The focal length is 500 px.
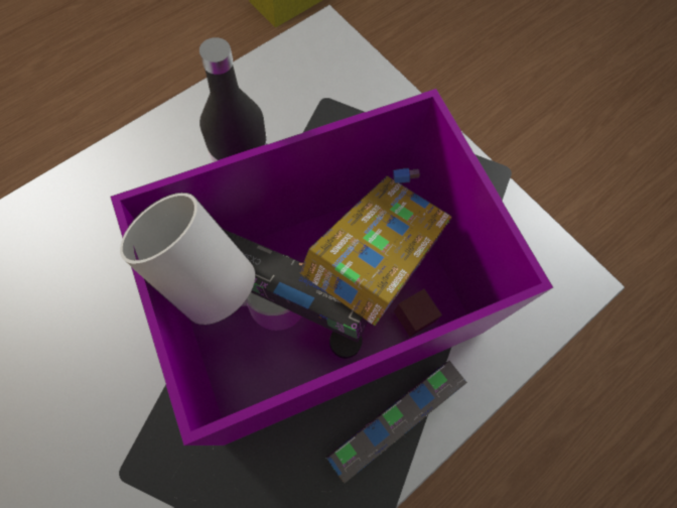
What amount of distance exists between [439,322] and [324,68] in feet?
1.55

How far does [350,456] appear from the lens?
595 millimetres

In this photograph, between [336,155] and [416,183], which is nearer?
[336,155]

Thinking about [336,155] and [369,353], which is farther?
[369,353]

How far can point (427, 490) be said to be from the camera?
4.335ft

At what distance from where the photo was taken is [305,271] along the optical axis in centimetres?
51.6

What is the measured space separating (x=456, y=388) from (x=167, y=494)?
14.99 inches

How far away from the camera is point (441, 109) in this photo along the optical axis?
0.57 m

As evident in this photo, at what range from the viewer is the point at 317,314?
0.54 m

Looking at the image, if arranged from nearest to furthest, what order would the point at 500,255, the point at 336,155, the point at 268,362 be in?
the point at 500,255, the point at 336,155, the point at 268,362

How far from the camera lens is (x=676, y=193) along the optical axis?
168.8 centimetres

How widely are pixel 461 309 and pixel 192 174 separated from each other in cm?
41.4

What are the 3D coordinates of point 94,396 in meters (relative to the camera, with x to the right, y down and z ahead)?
(-0.319, 0.186, 0.651)

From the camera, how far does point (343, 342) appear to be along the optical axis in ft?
2.21

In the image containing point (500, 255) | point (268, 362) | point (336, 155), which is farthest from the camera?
point (268, 362)

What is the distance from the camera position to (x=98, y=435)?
2.081 ft

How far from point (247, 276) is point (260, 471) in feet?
0.90

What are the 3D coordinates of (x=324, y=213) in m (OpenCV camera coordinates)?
(-0.021, -0.061, 0.755)

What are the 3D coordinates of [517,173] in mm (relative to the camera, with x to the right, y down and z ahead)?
(595, -267, 1681)

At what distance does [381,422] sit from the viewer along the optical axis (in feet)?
2.00

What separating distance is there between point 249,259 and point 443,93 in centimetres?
141.9

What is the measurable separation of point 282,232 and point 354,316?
0.26m

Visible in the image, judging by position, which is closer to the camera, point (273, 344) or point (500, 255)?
point (500, 255)
